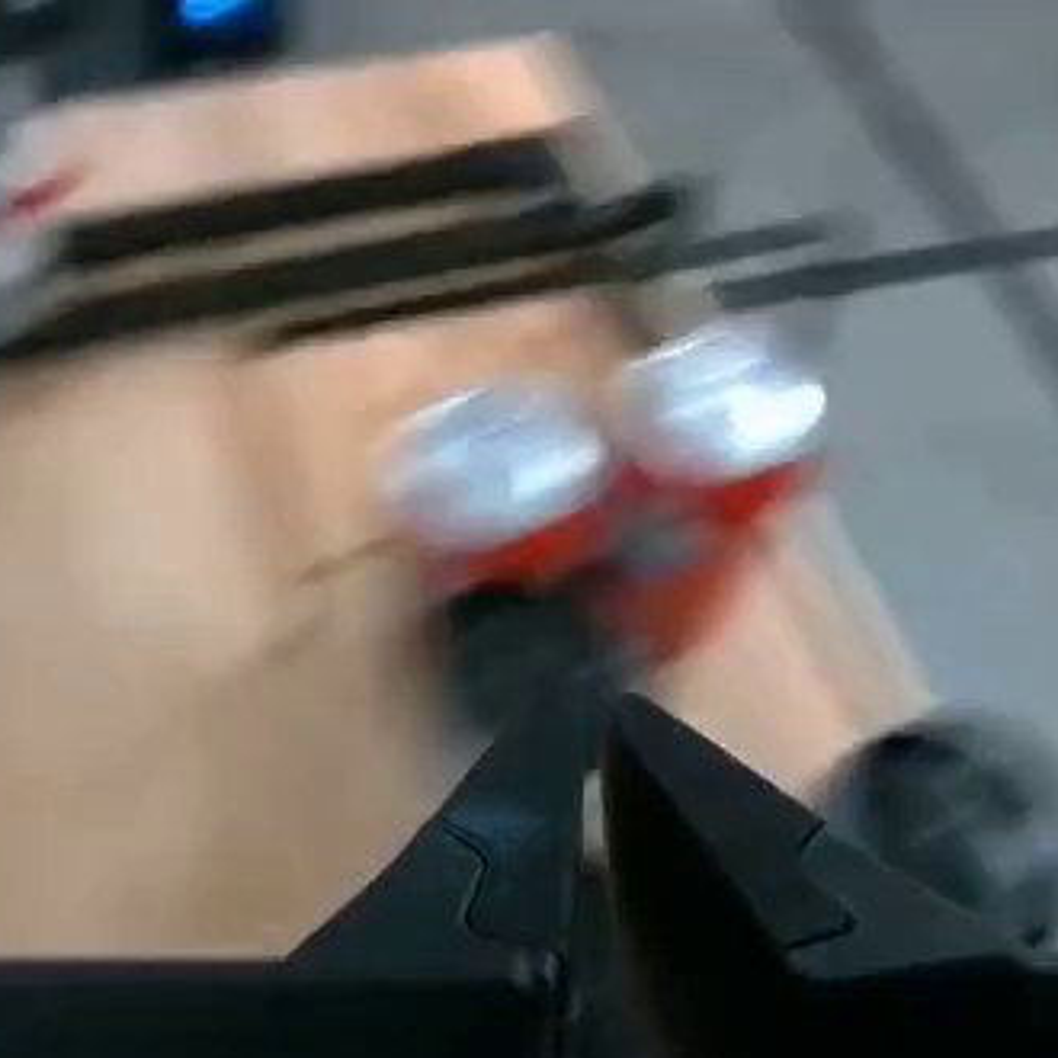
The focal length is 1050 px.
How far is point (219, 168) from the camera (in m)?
0.58
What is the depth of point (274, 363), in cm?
51.4
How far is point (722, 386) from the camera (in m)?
0.31
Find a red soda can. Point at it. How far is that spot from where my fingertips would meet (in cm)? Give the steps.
Where the fingertips would meet: at (613, 749), depth ≈ 10.9 cm
Red soda can: at (495, 482), depth ≈ 28.8 cm
Forward = object depth - fingertip depth = 28.8 - 10.9 = 17.9 cm
Right of the fingertips ≈ -1.5 cm
Down from the fingertips ≈ -4.3 cm
Total distance = √(forward² + right² + down²) = √(17.9² + (-1.5)² + (-4.3)²) = 18.5 cm
